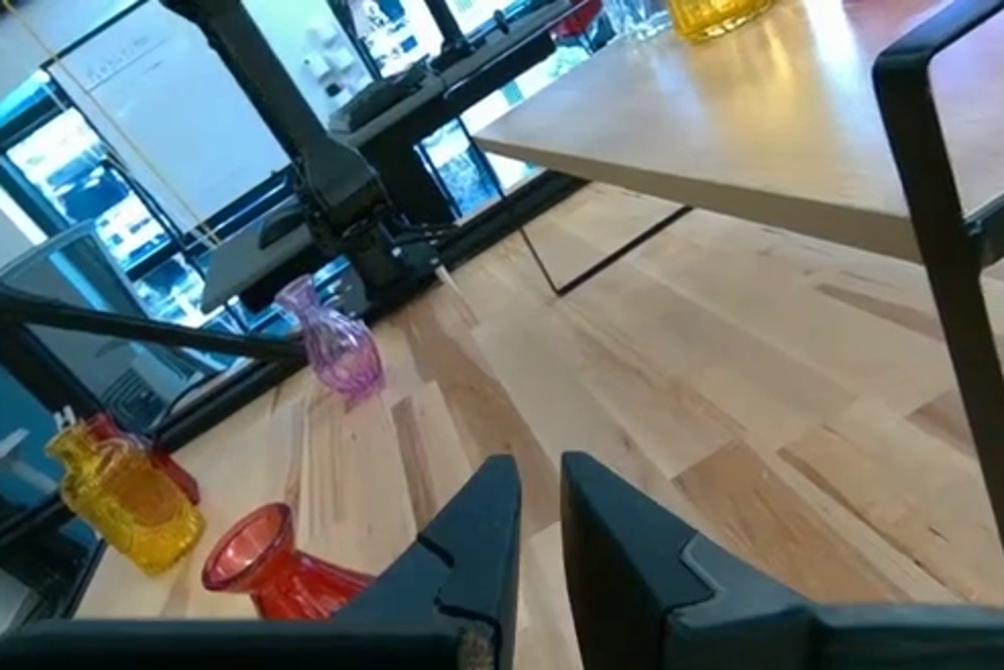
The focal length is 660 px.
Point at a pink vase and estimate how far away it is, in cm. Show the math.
Position in the image: (343, 353)
Endpoints: (308, 350), (362, 322)
Size in the image = sqrt((362 - 308)**2 + (350 - 322)**2) = 61 px
Real size ~ 5.4 cm
Depth = focal length * real size / size in the image = 660 * 5.4 / 61 = 58.4 cm
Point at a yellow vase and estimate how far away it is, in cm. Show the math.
Position in the image: (117, 489)
Endpoints: (60, 432), (182, 554)
Size in the image = sqrt((182 - 60)**2 + (554 - 432)**2) = 173 px
Real size ~ 13.3 cm
Depth = focal length * real size / size in the image = 660 * 13.3 / 173 = 50.7 cm
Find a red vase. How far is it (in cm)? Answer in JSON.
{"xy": [296, 587], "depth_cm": 26.6}
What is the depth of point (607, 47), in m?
0.463
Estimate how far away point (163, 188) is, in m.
3.309
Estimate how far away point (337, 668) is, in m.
0.035
